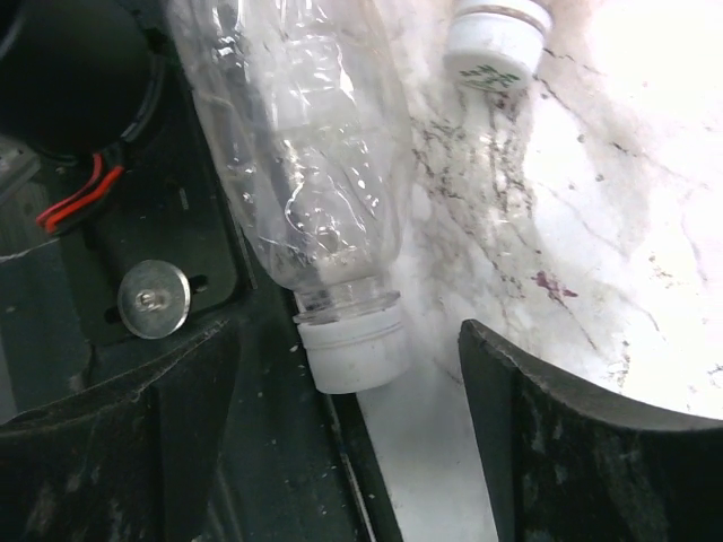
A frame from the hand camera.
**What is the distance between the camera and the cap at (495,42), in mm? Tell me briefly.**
It's about 127 mm away.

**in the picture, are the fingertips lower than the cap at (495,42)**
Yes.

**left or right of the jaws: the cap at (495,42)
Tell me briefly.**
Right, as far as I can tell.

